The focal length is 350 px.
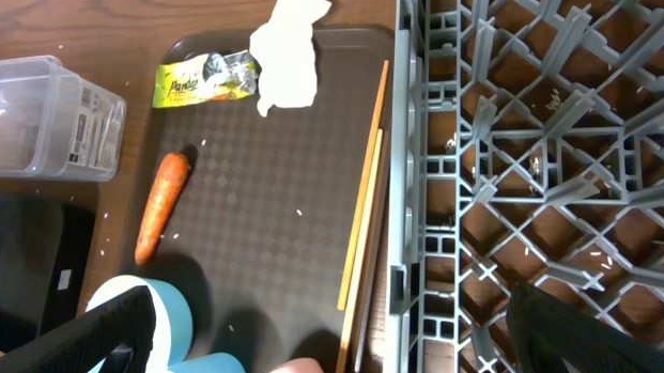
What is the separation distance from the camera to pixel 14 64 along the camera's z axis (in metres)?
0.39

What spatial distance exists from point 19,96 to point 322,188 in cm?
47.9

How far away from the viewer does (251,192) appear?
36.9cm

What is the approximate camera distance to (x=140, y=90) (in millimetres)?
449

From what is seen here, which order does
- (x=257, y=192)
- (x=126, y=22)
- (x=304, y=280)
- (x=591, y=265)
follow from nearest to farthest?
1. (x=591, y=265)
2. (x=304, y=280)
3. (x=257, y=192)
4. (x=126, y=22)

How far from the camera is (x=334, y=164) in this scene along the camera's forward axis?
34.1cm

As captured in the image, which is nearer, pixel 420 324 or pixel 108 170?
pixel 420 324

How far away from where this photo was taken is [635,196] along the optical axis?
0.25 meters

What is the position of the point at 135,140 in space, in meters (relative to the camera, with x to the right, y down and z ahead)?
(-0.251, -0.059, 0.440)

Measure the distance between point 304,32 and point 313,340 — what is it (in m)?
0.30

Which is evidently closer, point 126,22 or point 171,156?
point 171,156

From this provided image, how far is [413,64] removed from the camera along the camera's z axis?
10.03 inches

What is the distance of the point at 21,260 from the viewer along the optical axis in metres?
0.47

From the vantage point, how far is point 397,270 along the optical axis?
0.743ft

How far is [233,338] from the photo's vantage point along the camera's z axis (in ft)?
1.16

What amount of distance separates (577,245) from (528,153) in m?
0.08

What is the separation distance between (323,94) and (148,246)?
0.26 metres

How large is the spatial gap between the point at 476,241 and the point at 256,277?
8.40 inches

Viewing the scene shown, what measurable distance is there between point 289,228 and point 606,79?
0.970 feet

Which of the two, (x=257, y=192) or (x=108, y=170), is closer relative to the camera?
(x=257, y=192)

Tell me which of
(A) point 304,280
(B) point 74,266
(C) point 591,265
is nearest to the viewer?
(C) point 591,265

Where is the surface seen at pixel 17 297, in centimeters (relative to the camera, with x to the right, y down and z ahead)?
(-42.6, 15.1, 46.6)

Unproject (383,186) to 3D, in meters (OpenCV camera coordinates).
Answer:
(0.047, 0.000, 0.320)
